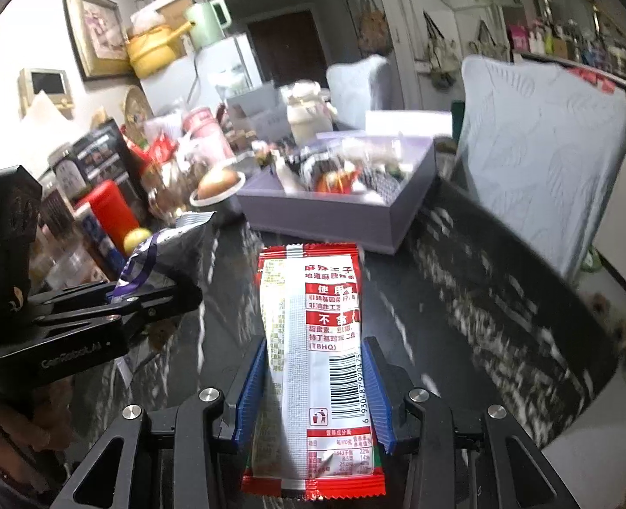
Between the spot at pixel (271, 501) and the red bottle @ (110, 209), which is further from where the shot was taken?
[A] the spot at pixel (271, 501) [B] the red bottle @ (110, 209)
B
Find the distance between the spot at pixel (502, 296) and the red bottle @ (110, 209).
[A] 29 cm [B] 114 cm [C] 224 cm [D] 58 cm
D
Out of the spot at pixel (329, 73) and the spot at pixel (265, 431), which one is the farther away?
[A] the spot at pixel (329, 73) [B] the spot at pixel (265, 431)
A
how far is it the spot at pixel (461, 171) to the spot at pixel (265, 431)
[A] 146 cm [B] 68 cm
B
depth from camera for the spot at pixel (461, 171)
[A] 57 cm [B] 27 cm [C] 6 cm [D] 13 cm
A
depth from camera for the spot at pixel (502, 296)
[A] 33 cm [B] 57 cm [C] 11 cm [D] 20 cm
D
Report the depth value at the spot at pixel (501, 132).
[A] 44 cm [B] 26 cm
A
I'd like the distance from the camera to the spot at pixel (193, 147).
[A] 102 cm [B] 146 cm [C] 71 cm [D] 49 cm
D
